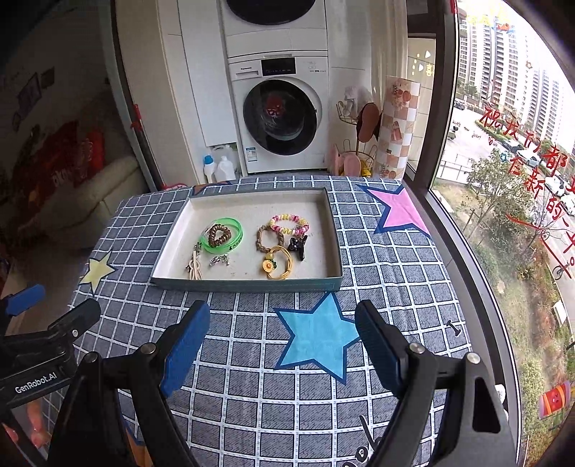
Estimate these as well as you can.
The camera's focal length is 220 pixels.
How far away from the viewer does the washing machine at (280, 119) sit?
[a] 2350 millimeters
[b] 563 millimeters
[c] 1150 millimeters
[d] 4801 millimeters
[c]
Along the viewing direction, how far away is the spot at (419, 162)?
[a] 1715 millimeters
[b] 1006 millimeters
[b]
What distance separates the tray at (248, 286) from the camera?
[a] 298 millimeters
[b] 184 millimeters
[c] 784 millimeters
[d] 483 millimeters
[a]
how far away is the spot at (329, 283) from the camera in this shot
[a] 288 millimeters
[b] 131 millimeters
[a]
